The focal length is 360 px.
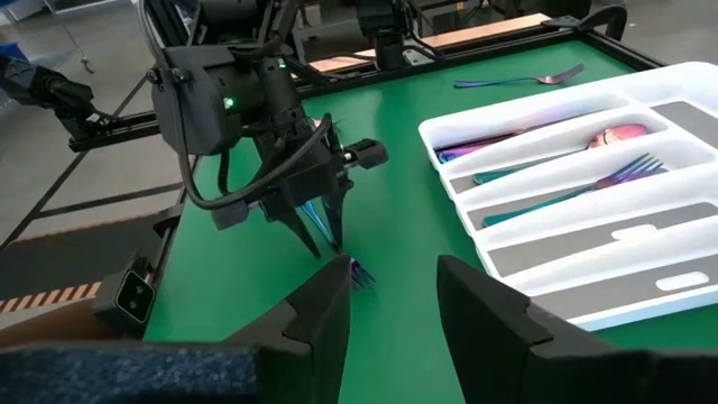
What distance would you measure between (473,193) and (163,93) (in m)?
0.31

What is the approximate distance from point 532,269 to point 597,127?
234mm

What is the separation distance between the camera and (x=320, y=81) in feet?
2.25

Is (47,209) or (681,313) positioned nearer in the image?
(681,313)

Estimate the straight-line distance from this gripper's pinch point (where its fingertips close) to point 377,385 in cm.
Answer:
21.7

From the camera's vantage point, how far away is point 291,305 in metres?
0.07

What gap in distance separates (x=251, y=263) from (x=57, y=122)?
387.6 centimetres

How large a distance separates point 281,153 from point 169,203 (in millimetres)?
1995

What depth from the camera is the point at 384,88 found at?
67.0 centimetres

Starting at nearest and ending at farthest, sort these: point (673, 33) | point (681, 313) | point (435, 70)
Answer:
point (681, 313)
point (435, 70)
point (673, 33)

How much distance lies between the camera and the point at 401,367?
294 millimetres

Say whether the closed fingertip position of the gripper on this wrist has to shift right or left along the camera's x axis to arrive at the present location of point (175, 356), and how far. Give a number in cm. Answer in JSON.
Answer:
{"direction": "left", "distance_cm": 2.8}

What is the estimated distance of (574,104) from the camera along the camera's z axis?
47.7cm

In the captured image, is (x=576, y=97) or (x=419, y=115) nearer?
(x=576, y=97)

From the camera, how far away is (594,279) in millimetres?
318

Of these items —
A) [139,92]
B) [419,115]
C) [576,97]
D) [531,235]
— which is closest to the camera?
[531,235]

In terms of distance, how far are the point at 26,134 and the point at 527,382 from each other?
14.005ft

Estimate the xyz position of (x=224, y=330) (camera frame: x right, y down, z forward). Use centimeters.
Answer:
(-13.0, 12.1, 34.5)

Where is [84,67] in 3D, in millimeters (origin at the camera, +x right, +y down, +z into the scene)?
(-2987, -1469, 3885)

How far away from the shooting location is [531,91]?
58.1 cm

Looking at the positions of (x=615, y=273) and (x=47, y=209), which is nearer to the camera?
(x=615, y=273)

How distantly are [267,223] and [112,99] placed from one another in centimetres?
357.1

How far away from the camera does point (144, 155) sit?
8.172 ft

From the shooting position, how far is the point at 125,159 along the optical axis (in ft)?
8.18

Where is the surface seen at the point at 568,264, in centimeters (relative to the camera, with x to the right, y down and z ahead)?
(18.1, 5.3, 31.6)

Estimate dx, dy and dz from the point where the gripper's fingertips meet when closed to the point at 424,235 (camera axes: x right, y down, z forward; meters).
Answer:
(0.058, 0.015, 0.285)

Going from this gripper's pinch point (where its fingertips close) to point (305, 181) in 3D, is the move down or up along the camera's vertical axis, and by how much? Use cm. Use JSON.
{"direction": "up", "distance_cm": 3.7}
